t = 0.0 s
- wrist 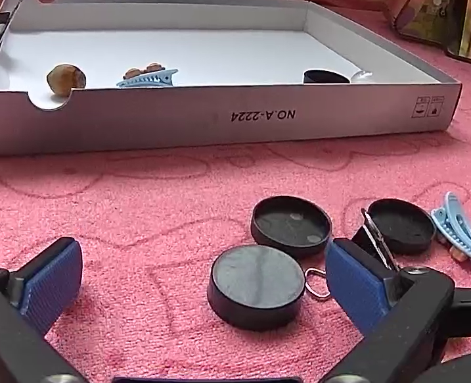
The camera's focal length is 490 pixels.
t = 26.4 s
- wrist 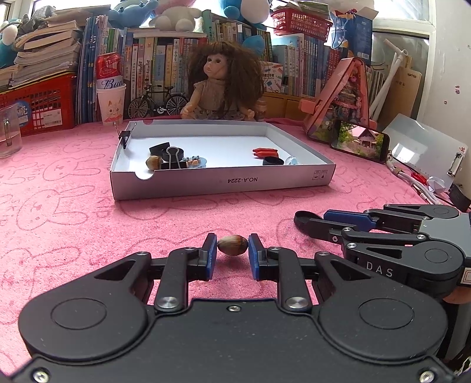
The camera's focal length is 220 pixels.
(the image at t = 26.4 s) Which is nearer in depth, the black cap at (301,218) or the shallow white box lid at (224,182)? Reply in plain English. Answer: Of the shallow white box lid at (224,182) and the black cap at (301,218), the one nearer the lens is the black cap.
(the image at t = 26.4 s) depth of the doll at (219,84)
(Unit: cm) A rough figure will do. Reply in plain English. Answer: The distance between the lens and the doll at (219,84) is 50 centimeters.
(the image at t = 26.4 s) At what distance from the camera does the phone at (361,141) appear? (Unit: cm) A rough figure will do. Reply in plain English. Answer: In camera coordinates, the phone at (361,141) has a depth of 48 centimeters.
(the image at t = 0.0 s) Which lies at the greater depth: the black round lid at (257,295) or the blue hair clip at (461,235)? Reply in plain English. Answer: Seen from the camera, of the black round lid at (257,295) and the blue hair clip at (461,235) the further one is the blue hair clip.
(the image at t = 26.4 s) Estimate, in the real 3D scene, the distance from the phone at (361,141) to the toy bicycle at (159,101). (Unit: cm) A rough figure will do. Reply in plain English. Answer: The segment joining the phone at (361,141) and the toy bicycle at (159,101) has a length of 54 centimeters.
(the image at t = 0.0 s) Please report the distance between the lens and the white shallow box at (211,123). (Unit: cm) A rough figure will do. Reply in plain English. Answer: The distance from the camera to the white shallow box at (211,123) comes out to 25 centimeters.
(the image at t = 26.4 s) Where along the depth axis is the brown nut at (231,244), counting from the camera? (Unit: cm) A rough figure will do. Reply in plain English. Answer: The z-distance from the camera to the brown nut at (231,244) is 15 centimeters.
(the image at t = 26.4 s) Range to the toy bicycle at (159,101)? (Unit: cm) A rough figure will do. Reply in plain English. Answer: The toy bicycle at (159,101) is at a depth of 55 centimeters.
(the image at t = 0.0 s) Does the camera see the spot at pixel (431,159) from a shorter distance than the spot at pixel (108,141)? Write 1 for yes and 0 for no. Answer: 0
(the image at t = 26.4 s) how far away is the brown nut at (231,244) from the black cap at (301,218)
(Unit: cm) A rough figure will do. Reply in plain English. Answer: The black cap at (301,218) and the brown nut at (231,244) sit about 9 centimeters from each other.
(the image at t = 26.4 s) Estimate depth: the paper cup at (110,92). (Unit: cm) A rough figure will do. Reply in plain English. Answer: The image puts the paper cup at (110,92) at a depth of 41 centimeters.
